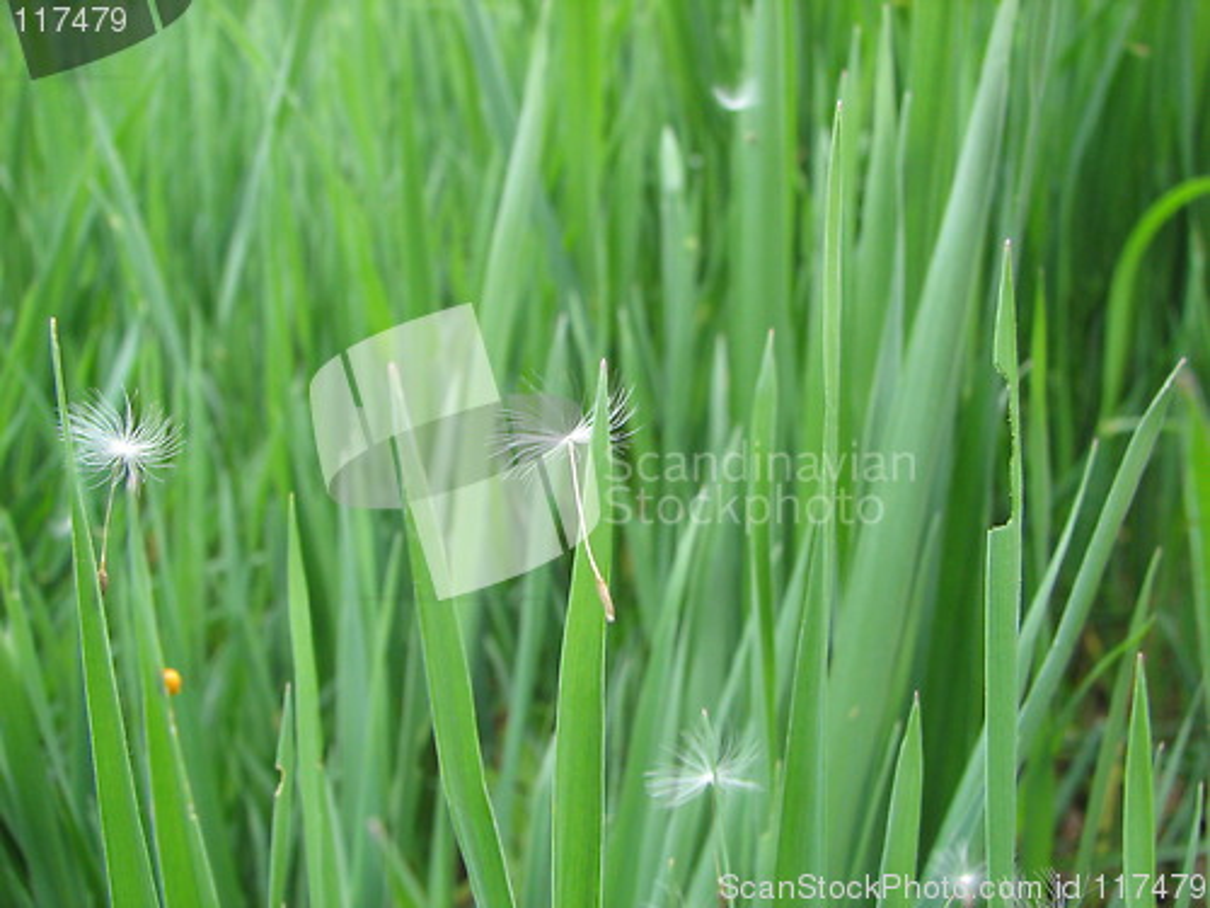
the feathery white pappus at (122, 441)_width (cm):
1.0
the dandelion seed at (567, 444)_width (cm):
1.2
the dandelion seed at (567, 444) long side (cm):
2.1
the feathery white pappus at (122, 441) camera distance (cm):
17.3
